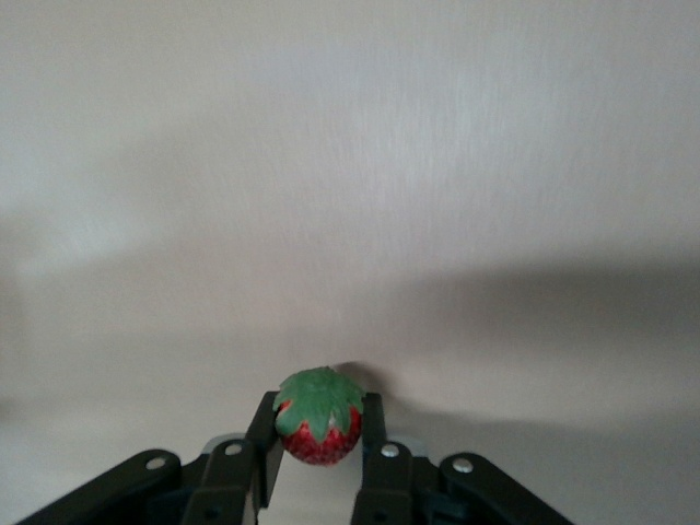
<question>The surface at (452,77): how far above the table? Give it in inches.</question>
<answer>0.0in</answer>
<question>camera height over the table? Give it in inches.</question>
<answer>5.7in</answer>
